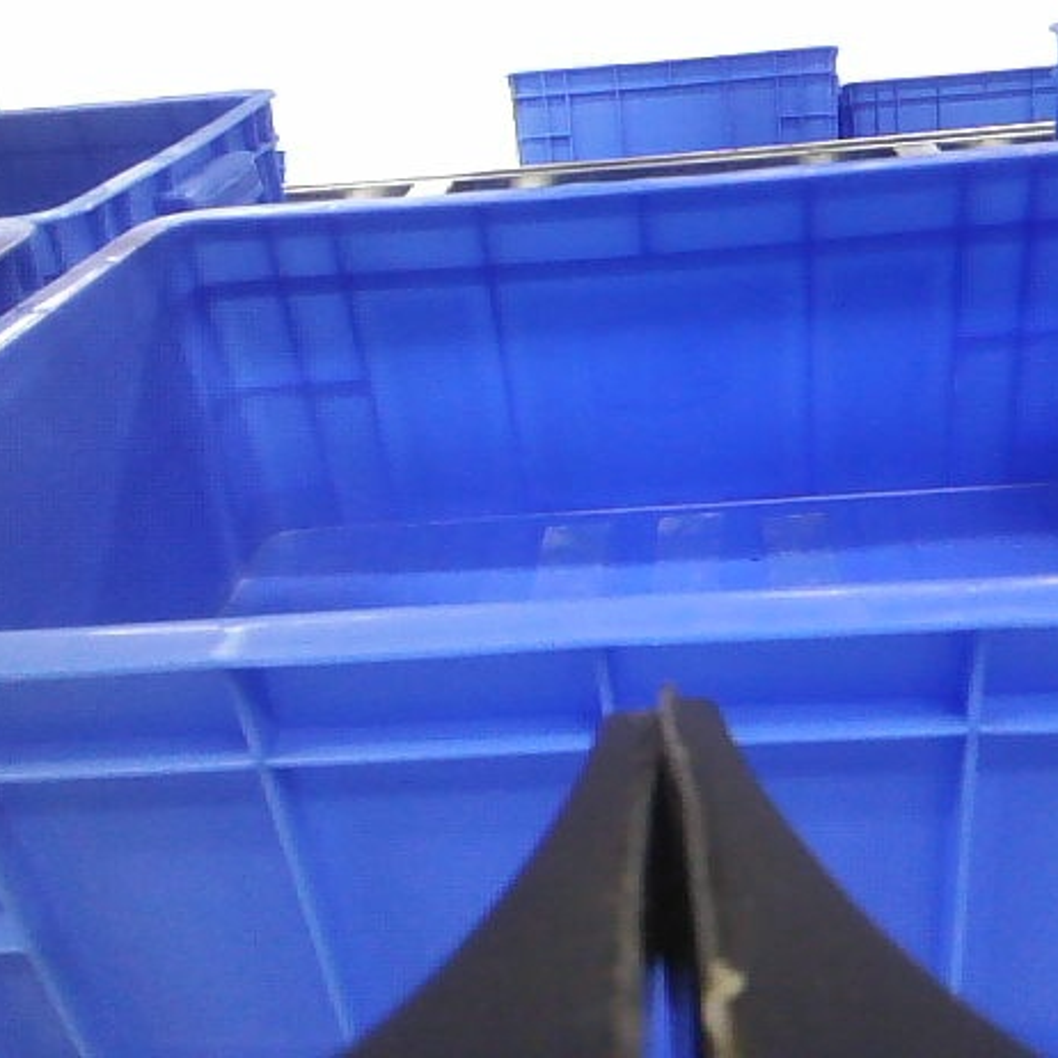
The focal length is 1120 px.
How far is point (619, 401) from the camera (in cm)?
51.0
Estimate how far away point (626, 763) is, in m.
0.099
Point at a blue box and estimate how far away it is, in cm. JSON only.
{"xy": [949, 101], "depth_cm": 163.1}
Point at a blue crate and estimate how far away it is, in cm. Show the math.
Pixel: (770, 97)
Opposite edges: (517, 119), (836, 92)
Size in pixels = √((836 - 517)² + (119 - 92)²) = 320 px
Physical size ≈ 39.5 cm
Distance = focal length × physical size / size in pixels = 1120 × 39.5 / 320 = 138.2 cm
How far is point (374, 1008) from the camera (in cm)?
24.3
